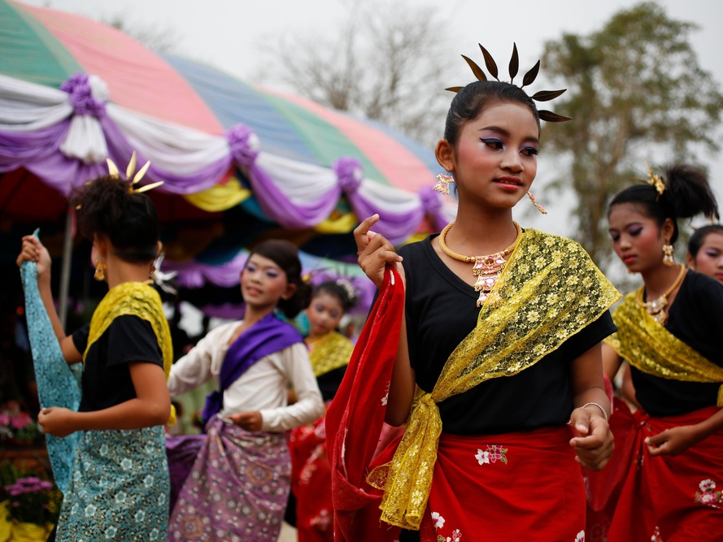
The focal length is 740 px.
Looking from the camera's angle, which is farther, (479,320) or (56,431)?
(56,431)

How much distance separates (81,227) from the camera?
322 centimetres

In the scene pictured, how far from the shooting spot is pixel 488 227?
2297 mm

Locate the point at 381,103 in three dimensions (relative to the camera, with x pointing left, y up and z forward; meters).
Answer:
(-0.73, 6.04, 26.81)

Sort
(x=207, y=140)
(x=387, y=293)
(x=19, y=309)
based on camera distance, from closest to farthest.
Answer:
(x=387, y=293) < (x=207, y=140) < (x=19, y=309)

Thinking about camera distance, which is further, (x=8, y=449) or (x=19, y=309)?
(x=19, y=309)

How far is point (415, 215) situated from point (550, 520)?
8967mm

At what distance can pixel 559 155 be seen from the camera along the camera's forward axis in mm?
23458

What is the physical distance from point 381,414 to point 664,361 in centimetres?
185

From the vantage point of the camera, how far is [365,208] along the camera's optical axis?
10.0 metres

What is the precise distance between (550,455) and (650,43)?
77.9 feet

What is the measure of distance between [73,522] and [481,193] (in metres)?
1.99

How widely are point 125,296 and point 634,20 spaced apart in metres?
23.6

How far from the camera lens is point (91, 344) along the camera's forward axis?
3.00 metres

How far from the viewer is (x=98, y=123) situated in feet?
21.3

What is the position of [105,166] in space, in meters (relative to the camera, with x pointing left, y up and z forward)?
(2.28, 0.93, 6.64)

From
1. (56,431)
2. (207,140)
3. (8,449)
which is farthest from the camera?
(207,140)

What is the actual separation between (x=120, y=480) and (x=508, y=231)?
1793 millimetres

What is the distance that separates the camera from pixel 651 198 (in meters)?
3.52

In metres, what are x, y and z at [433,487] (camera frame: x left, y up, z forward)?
(-0.20, -0.61, 2.10)

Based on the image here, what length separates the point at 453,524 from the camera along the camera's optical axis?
79.9 inches

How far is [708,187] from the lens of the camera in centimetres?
361

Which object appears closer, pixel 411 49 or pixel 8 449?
pixel 8 449
